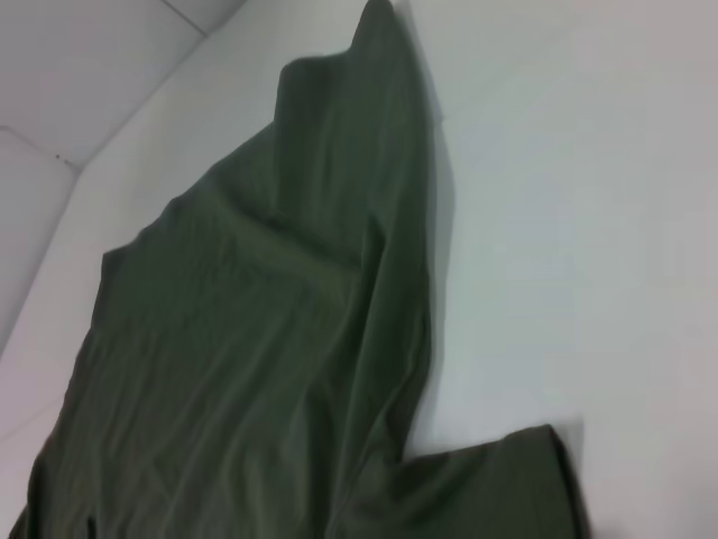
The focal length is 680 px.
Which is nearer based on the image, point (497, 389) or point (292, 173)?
point (497, 389)

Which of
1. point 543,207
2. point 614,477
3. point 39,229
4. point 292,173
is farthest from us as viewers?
point 39,229

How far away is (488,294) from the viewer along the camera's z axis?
32.1 centimetres

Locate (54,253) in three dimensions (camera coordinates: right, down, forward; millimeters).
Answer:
(-485, -30, 1068)

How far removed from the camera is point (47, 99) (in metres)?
1.106

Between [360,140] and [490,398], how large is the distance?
0.250 meters

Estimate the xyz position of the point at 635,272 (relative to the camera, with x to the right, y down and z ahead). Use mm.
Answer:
(104, 0, 265)

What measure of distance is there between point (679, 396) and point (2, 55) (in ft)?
3.674

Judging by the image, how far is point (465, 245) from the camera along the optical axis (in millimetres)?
351

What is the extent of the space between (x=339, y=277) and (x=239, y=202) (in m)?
0.211

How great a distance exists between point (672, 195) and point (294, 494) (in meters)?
0.224

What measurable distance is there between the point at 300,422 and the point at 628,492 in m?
0.192

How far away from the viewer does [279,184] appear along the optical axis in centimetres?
52.5

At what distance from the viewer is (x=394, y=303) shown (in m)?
0.344

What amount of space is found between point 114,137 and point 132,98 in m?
0.103

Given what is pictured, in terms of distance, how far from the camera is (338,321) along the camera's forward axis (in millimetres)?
395

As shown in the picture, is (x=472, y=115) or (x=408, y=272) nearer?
(x=408, y=272)

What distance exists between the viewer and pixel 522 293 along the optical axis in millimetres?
305

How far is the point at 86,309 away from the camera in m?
0.794

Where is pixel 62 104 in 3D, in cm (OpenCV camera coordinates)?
(-49.1, -27.1, 111.1)

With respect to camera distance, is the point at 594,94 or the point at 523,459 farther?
the point at 594,94

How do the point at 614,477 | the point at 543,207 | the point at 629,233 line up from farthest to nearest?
the point at 543,207
the point at 629,233
the point at 614,477

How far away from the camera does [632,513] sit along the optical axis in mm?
220
